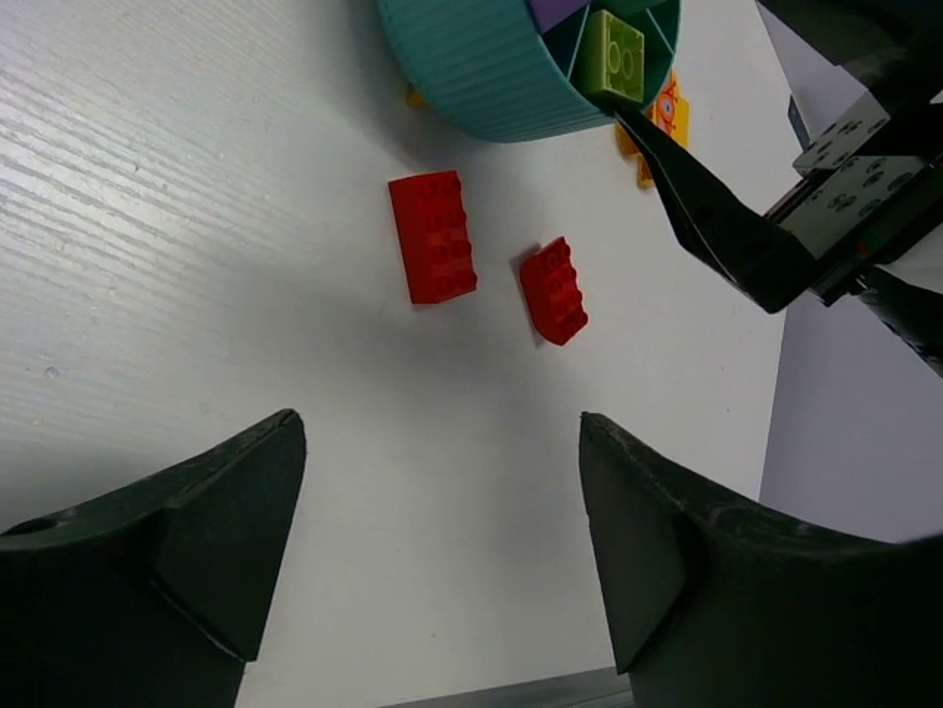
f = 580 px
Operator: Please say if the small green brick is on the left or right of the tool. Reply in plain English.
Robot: Right!
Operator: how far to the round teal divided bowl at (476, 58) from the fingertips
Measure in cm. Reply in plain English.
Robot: approx 17.1 centimetres
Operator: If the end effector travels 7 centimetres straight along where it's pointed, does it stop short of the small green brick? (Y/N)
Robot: Y.
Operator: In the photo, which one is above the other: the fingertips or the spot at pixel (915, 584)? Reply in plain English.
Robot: The fingertips appear above the spot at pixel (915, 584) in the photo.
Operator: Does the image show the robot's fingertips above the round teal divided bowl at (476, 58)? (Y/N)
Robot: N.
